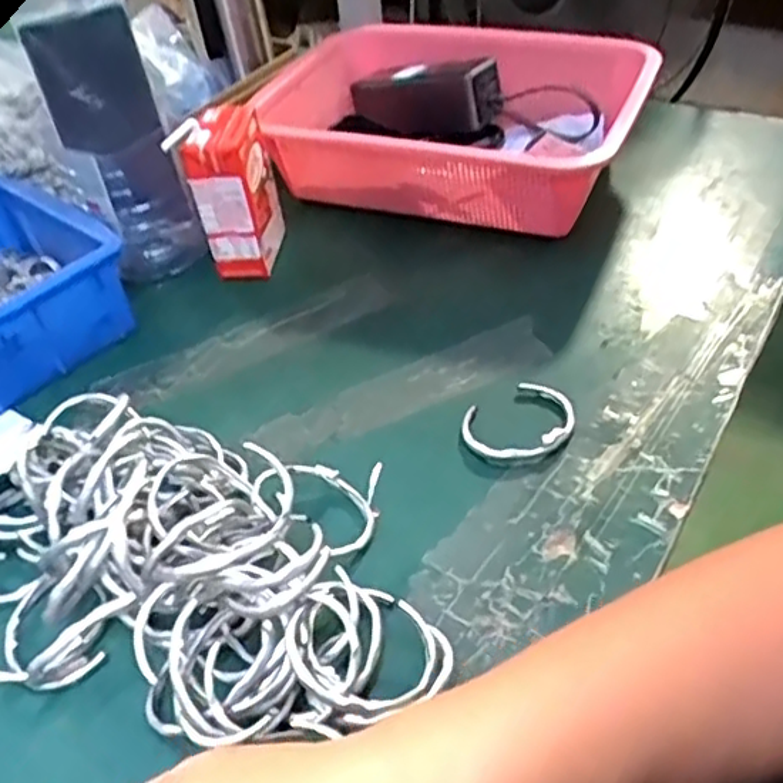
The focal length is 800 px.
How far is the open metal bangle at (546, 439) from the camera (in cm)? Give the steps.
Endpoints: (461, 423), (575, 423)
Actual span ≈ 6.7 cm
Apparent span = 575 − 461 = 114 px
Depth = focal length × actual span / apparent span = 800 × 6.7 / 114 = 47.0 cm
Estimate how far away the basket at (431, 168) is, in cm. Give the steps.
Endpoints: (249, 103), (629, 134)
Actual span ≈ 30.9 cm
Apparent span = √((629 − 249)² + (134 − 103)²) = 381 px
Depth = focal length × actual span / apparent span = 800 × 30.9 / 381 = 64.9 cm
